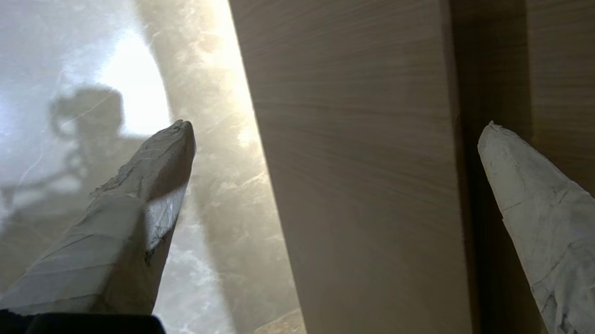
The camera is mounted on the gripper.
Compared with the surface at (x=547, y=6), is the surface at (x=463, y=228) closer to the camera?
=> No
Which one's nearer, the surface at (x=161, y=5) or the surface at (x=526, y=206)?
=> The nearer one is the surface at (x=526, y=206).
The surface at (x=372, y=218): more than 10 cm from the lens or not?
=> Yes
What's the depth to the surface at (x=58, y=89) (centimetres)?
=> Its depth is about 49.0 cm.
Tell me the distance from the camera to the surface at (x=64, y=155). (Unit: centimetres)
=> 50.3 cm.
